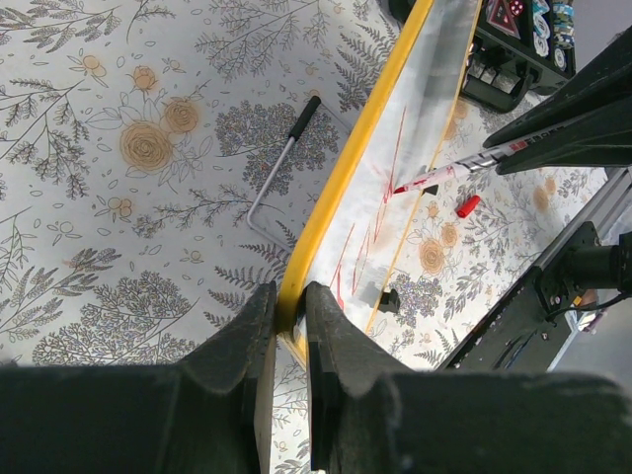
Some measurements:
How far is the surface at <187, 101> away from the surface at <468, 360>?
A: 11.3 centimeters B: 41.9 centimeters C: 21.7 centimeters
B
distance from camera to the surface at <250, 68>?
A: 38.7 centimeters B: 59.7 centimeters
A
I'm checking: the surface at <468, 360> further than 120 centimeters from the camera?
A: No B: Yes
A
